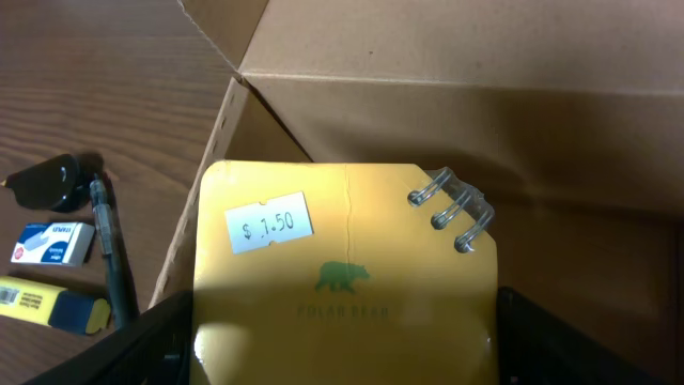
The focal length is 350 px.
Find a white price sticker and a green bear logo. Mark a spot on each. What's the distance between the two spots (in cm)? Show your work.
White price sticker: pixel (268, 224), depth ~ 8.8 cm
Green bear logo: pixel (342, 277), depth ~ 8.4 cm
Difference in the image plane ~ 2.3 cm
Depth difference = 8.8 - 8.4 = 0.4 cm
Total distance = sqrt(difference in the image plane**2 + depth difference**2) = sqrt(2.3**2 + 0.4**2) = 2.3 cm
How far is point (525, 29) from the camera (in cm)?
11.2
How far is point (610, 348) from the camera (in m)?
0.155
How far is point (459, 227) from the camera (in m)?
0.087
